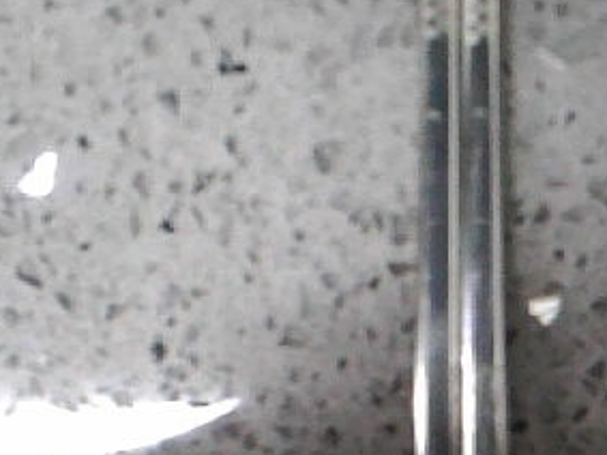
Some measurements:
Q1. What depth does the camera see the point at (601, 168) at?
A1. Maybe 11.5 cm.

Q2. How far does the camera sit from the point at (385, 250)?
A2. Roughly 11.9 cm from the viewpoint.

Q3. How far into the scene is the point at (112, 365), counting from the camera?
A3. Looks like 12.5 cm.

Q4. Find the distance between the point at (129, 185) and the camera.
A4. I'd say 12.3 cm.

Q5. If I drew a straight line from the point at (138, 202) to the point at (487, 202), how long would it be?
A5. About 3.9 cm.

Q6. Give the depth of the point at (138, 202) relative to the camera.
A6. Approximately 12.3 cm.

Q7. Find the distance between the point at (82, 50) and the camera.
A7. It's about 12.2 cm away.

Q8. Distance of the point at (487, 202) from the lens?
A8. It's about 11.7 cm away.

